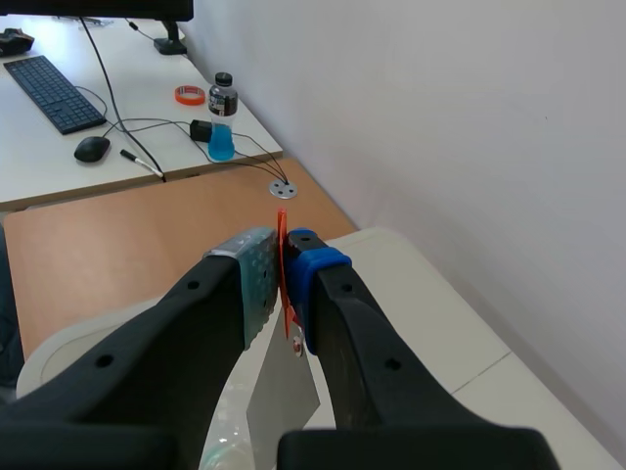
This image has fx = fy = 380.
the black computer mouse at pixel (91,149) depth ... 35.7 inches
